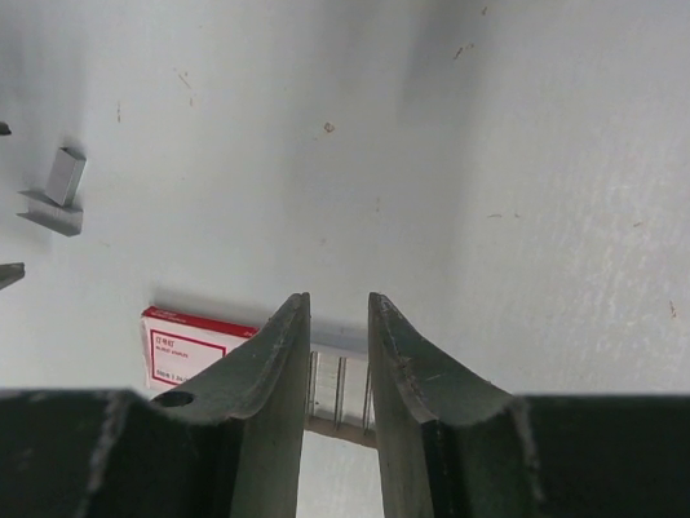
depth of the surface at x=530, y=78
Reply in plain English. The distance from the camera to the surface at x=530, y=78 is 18 cm.
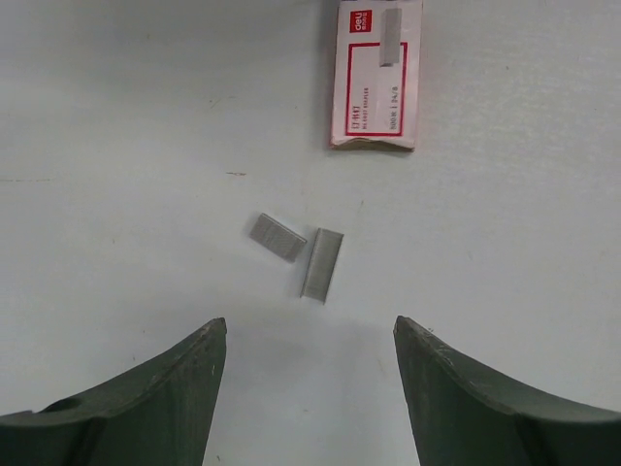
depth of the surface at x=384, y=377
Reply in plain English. The distance from the camera to the surface at x=384, y=377 is 19 cm.
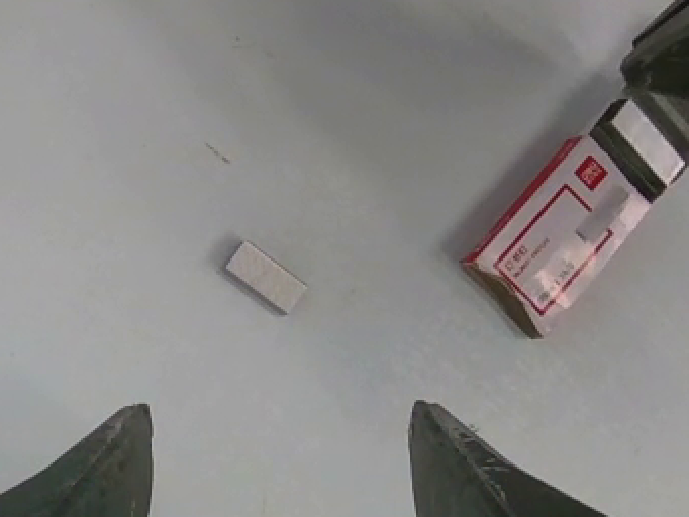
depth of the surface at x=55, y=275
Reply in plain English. The distance from the camera to the surface at x=55, y=275 is 25 cm.
